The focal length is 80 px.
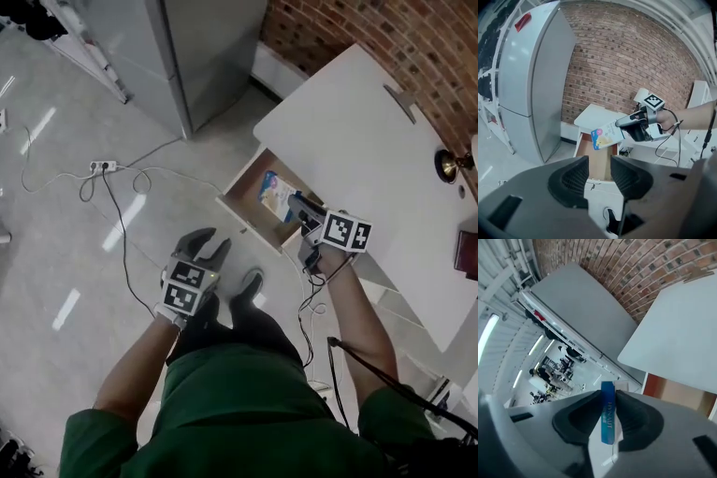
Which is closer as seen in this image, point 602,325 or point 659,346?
point 659,346

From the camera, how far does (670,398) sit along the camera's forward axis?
0.26 metres

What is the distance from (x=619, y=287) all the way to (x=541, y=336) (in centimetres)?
424.5

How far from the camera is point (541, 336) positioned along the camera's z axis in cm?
357.0

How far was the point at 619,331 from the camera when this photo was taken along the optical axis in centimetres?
69.0

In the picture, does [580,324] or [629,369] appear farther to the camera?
[629,369]

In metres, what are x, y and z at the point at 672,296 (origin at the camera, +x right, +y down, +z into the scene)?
(0.356, -0.299, 0.215)

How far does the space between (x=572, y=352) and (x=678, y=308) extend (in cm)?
114.9

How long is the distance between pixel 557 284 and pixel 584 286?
230mm

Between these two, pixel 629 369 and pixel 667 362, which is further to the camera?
pixel 629 369

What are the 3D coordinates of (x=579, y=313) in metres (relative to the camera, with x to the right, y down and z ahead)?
(-0.145, -0.344, 0.568)

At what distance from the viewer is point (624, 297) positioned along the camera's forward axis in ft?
2.02

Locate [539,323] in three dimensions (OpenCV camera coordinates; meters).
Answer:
(-1.056, -0.590, 1.233)

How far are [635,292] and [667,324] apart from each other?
54.3cm

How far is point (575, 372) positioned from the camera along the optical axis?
4.02 metres

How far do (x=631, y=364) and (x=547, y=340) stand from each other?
583.1 centimetres

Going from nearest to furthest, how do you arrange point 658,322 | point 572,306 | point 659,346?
1. point 659,346
2. point 658,322
3. point 572,306

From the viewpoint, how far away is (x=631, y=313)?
747 mm

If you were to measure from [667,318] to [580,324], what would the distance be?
0.56 metres

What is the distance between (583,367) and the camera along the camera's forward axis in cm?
349.3

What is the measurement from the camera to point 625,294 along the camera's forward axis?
580mm

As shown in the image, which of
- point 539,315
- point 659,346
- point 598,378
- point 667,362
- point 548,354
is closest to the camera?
point 667,362

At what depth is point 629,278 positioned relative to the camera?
0.41 metres
